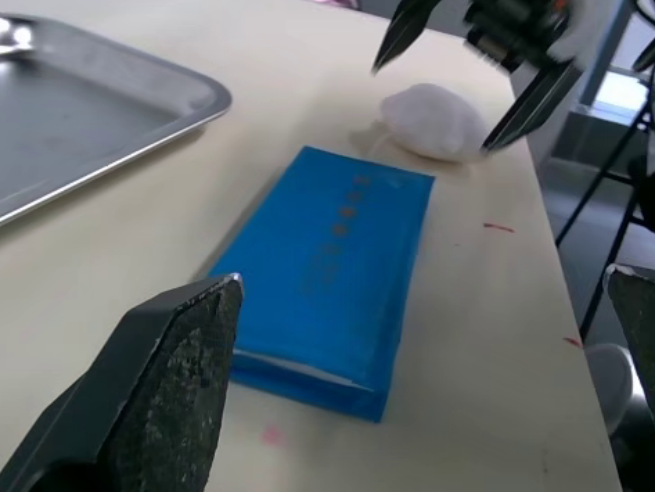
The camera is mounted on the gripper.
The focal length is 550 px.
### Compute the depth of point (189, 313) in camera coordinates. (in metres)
Looks like 0.078 metres.

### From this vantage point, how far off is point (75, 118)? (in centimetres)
It's roughly 35.8 centimetres from the lens.

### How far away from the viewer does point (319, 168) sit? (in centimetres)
Approximately 31.2 centimetres.

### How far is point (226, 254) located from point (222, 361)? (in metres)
Somewhere around 0.150 metres.

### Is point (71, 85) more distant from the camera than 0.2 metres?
Yes.

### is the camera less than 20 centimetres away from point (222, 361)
Yes.

